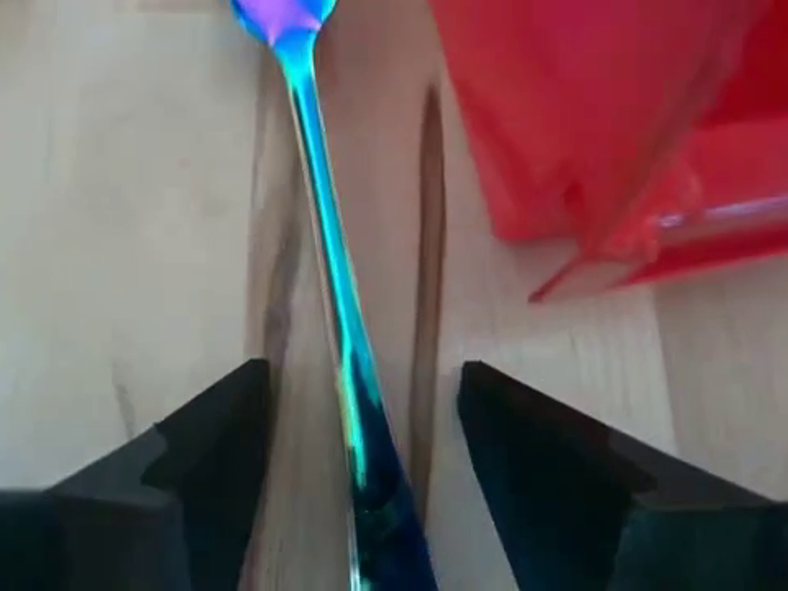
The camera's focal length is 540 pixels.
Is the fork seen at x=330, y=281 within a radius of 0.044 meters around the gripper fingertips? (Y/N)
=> Y.
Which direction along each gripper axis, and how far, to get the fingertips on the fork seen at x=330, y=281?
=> Left by 0.008 meters, up by 0.020 meters and forward by 0.006 meters.
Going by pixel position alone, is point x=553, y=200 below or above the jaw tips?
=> Above.
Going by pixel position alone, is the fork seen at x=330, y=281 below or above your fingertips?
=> Above.
